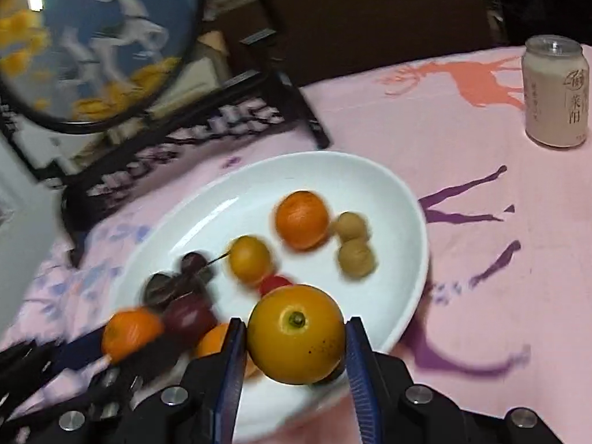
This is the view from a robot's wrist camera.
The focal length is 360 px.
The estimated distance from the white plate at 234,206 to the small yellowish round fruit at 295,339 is 10 inches.
